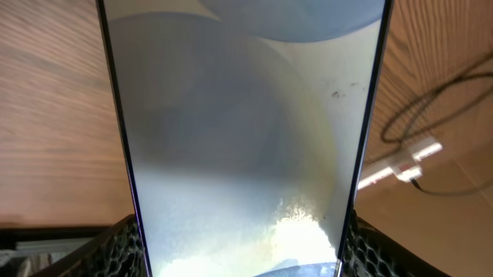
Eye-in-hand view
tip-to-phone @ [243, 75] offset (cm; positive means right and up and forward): [0.0, 5.7, 0.1]
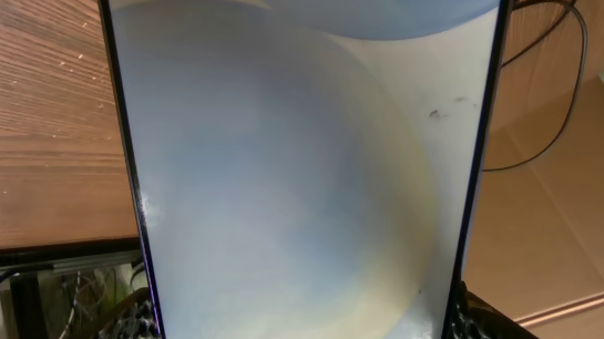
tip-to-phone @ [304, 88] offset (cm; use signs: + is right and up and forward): [0.0, 5.7, 0.2]
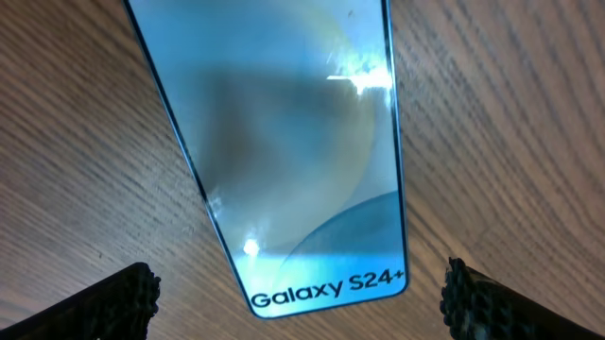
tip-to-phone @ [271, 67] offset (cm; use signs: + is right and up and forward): [-1.0, 5.8, 3.7]
